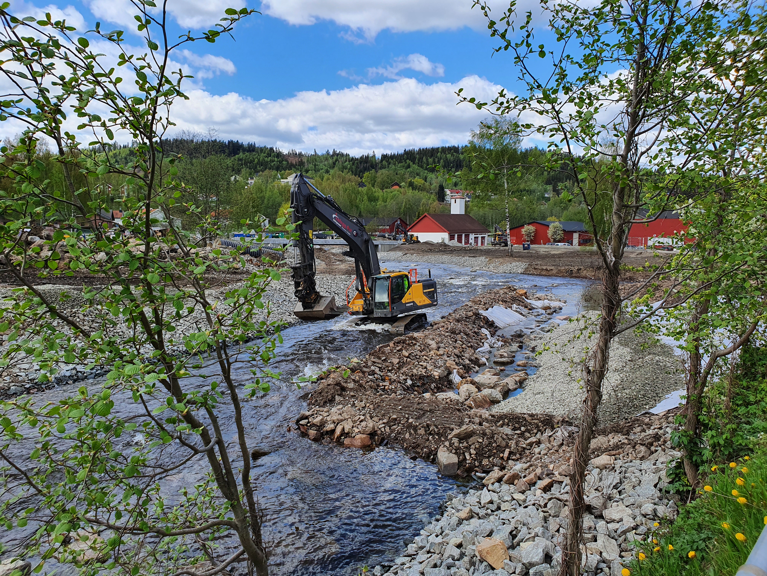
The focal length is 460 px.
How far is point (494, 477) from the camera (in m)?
7.262
